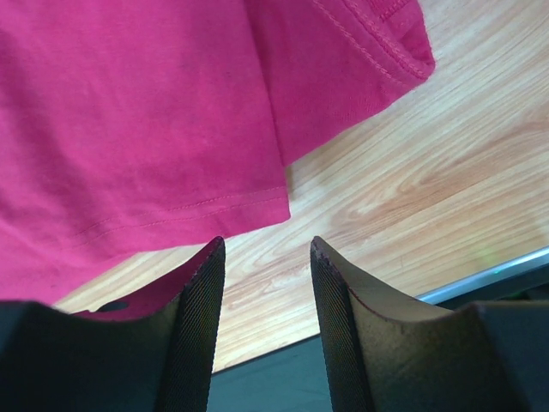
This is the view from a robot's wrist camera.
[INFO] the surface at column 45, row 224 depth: 0.175 metres
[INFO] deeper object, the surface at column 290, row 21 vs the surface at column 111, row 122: the surface at column 111, row 122
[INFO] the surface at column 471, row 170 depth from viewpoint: 0.158 metres
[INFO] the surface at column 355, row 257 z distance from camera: 0.193 metres
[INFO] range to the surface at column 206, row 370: 0.110 metres
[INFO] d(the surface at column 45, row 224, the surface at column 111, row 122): 0.071 metres
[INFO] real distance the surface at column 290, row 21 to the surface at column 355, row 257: 0.129 metres
